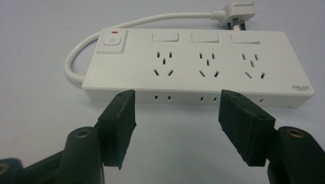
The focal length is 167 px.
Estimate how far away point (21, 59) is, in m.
0.209
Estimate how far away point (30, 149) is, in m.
0.150
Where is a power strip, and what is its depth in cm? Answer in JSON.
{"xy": [199, 64], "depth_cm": 16.7}
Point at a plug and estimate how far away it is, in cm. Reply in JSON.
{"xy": [234, 12], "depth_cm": 19.7}
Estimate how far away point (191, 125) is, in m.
0.159
